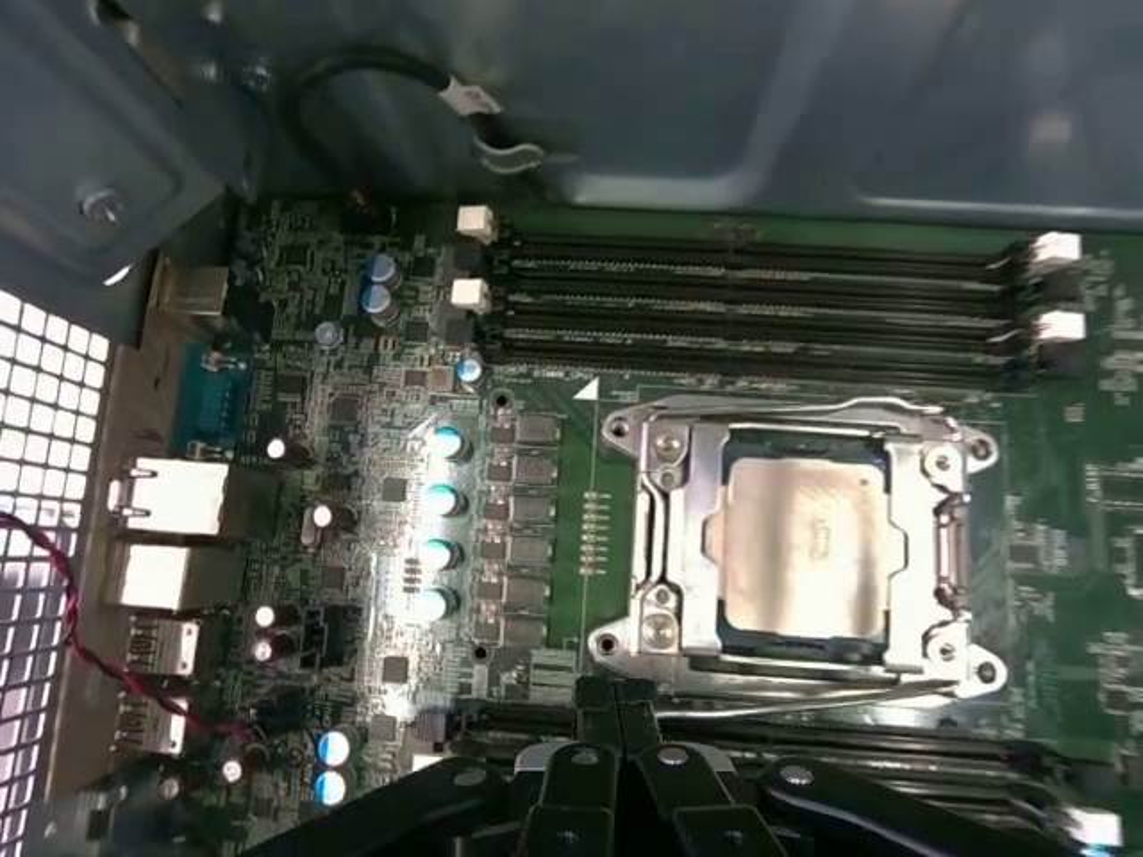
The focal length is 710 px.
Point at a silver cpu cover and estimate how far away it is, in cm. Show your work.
Position in the image: (670, 538)
Edges: (798, 406), (798, 711)
Size in the image = 711 - 406 = 305 px
Actual size ≈ 7.7 cm
Distance = focal length · actual size / size in the image = 710 · 7.7 / 305 = 17.9 cm
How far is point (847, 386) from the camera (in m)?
0.187
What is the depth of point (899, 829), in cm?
9.3
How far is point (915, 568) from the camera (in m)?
0.173
